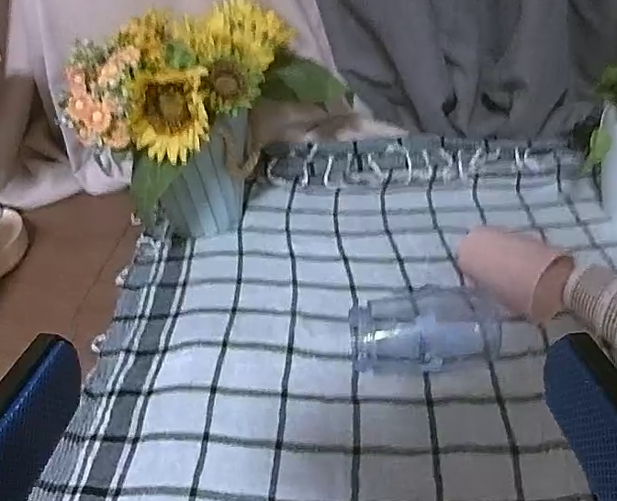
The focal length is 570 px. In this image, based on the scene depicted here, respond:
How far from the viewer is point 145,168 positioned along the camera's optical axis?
0.57 meters

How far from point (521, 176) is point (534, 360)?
13.78 inches

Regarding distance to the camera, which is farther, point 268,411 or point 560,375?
point 268,411

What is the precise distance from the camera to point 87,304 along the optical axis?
59.0 cm

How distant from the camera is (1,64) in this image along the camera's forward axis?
0.71m

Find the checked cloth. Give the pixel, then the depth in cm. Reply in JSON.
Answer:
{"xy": [301, 473], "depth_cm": 39.8}

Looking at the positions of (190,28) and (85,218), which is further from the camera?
(85,218)

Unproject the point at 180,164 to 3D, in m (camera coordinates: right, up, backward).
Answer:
(-0.125, 0.082, -0.538)

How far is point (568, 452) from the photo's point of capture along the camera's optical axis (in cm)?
38.1

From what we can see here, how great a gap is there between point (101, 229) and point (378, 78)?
0.43m

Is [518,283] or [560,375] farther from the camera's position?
[518,283]

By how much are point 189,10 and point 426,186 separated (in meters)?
0.39

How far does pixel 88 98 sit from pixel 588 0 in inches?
24.85

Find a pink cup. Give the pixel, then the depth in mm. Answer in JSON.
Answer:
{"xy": [512, 272], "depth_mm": 494}

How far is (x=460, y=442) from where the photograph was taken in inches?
16.01

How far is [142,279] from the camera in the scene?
2.020 ft

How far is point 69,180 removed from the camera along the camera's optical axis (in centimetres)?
81.2

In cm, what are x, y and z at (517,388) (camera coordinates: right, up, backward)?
(17.4, -12.0, -44.4)

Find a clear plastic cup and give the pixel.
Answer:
(425, 328)

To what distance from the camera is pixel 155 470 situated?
1.323 ft

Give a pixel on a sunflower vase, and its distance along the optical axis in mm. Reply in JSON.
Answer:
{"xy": [196, 125], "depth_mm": 515}
